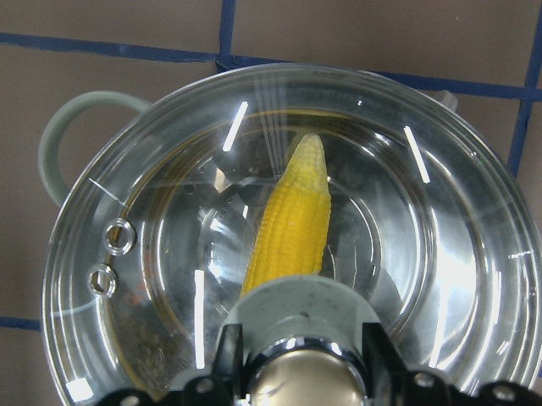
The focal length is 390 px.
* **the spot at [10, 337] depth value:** 35 cm
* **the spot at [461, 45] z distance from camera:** 30 cm
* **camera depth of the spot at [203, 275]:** 28 cm
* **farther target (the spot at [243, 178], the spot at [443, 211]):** The spot at [243, 178]
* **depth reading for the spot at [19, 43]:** 30 cm
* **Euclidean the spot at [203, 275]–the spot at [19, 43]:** 23 cm
